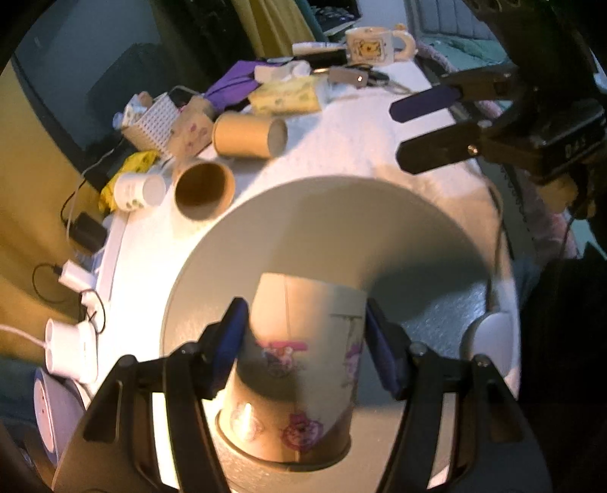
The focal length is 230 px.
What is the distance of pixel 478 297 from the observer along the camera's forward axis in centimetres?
14.0

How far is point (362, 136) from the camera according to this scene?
0.853 ft

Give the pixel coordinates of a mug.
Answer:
[375, 44]

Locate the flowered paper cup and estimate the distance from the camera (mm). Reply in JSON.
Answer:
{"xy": [299, 364], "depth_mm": 80}

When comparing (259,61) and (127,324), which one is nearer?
(127,324)

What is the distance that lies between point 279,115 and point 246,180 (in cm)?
14.7

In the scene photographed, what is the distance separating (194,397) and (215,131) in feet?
0.965

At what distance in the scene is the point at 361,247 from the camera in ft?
0.624

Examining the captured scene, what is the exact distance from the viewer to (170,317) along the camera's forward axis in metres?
0.212

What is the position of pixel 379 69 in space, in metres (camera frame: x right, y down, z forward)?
(0.156, -0.353, 0.344)

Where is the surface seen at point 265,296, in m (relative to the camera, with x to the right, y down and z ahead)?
(-0.015, 0.021, 0.097)

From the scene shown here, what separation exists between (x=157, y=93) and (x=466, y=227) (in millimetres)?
1031

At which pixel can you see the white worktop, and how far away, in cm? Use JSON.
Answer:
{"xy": [341, 129], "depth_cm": 27.7}

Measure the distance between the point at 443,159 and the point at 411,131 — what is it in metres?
0.203

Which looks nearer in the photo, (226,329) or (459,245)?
(226,329)

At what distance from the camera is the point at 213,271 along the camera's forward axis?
0.223m

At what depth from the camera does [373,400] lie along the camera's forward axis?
5.13 inches

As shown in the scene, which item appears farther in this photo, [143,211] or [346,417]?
[143,211]

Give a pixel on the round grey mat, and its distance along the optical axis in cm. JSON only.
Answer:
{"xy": [341, 235], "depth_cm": 20.1}

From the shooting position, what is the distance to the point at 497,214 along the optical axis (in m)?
0.164

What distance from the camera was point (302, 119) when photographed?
312 millimetres
